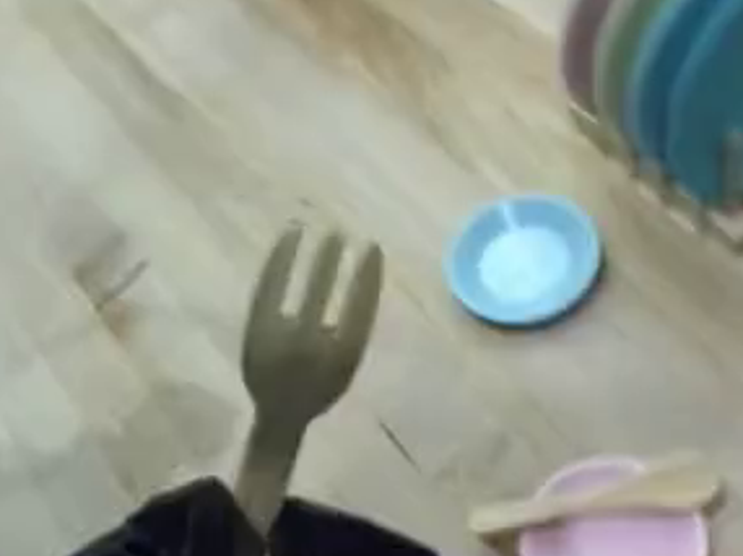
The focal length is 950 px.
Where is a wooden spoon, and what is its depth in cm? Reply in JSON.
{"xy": [676, 487], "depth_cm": 41.7}
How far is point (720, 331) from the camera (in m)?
0.456
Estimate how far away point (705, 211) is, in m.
0.467
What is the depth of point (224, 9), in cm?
69.0
